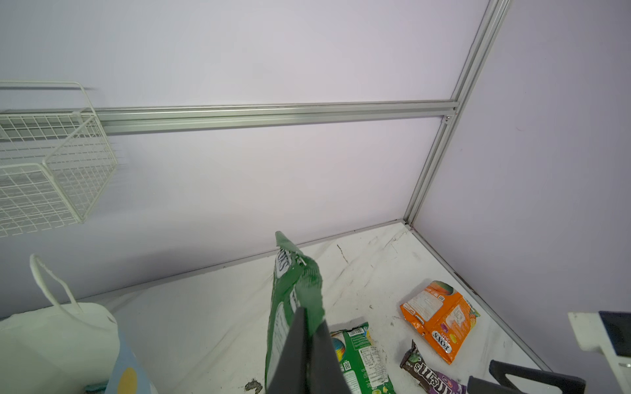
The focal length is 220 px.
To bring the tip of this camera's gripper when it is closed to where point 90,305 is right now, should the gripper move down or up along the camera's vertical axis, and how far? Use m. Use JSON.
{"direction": "down", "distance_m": 0.067}

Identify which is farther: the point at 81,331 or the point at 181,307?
the point at 181,307

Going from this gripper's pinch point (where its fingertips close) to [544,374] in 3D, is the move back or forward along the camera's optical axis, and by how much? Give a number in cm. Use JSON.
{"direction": "forward", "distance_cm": 15.1}

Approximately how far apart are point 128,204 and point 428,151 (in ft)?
2.63

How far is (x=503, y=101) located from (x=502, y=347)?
1.754 feet

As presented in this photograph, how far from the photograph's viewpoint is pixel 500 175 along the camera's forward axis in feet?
1.83

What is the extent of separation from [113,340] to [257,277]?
0.35 meters

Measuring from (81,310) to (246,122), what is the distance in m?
0.34

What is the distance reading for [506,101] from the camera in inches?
20.55

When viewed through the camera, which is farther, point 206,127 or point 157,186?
point 157,186

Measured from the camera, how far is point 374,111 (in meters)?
0.53

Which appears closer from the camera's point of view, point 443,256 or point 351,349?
point 351,349

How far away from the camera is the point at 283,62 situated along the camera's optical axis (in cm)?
41.6

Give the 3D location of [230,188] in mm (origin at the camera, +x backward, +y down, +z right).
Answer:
(-523, -11, -186)

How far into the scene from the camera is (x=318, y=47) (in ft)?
1.39

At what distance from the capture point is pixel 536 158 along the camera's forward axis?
48.8 cm

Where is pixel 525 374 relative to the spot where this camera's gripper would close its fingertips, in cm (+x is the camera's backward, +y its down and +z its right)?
(-16.2, 14.5, 25.1)

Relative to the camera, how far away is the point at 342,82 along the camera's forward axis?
1.569 feet

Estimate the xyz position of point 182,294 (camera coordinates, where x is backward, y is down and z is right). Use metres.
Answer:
(-0.543, 0.230, -0.311)

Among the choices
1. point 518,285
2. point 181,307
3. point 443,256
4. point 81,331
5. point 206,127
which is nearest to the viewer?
point 81,331

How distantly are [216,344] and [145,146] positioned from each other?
0.40 m

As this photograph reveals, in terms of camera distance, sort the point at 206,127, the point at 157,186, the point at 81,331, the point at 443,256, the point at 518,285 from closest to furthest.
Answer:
1. the point at 81,331
2. the point at 206,127
3. the point at 157,186
4. the point at 518,285
5. the point at 443,256

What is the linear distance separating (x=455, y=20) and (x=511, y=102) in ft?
0.72

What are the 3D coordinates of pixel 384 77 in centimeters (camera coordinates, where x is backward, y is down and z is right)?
(-50.7, -24.8, 17.0)

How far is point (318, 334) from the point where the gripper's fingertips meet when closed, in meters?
0.02

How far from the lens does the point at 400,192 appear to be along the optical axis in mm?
763

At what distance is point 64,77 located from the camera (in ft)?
1.06
